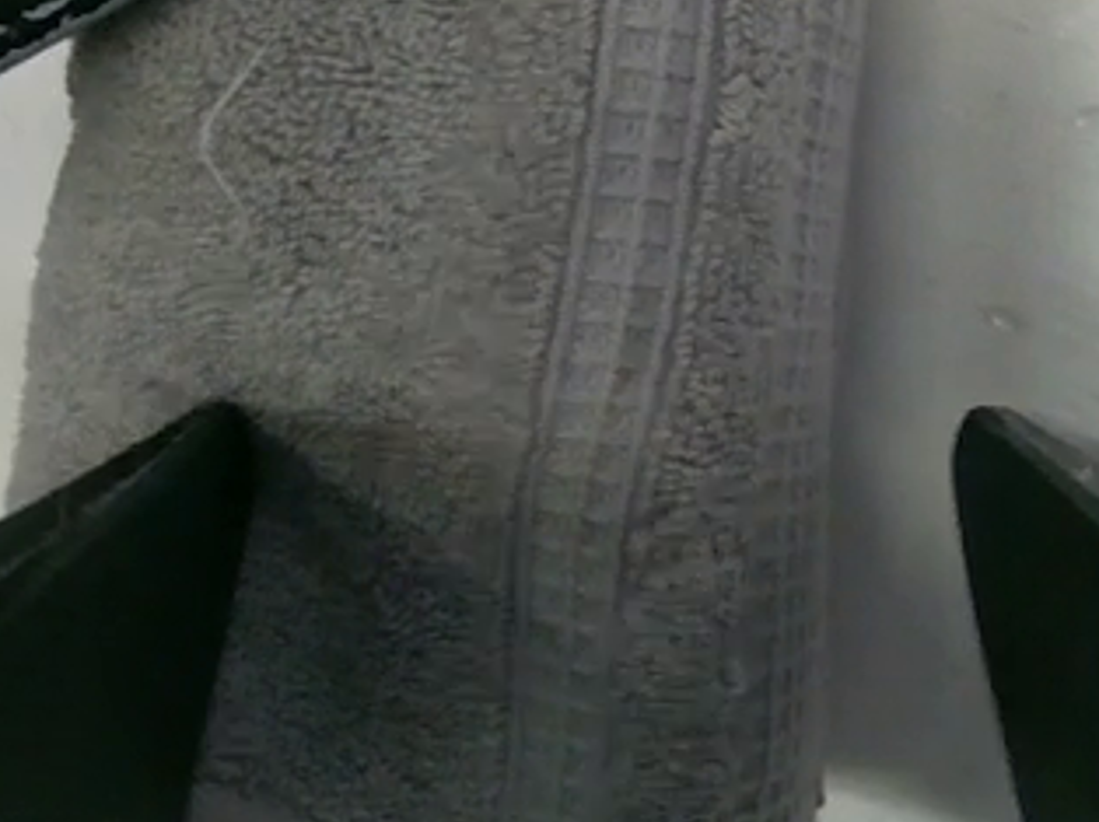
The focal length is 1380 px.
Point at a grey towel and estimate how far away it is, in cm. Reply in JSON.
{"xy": [463, 183], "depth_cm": 13.5}
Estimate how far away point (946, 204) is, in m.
0.163
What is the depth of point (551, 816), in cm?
13.2
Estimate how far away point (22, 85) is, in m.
0.274
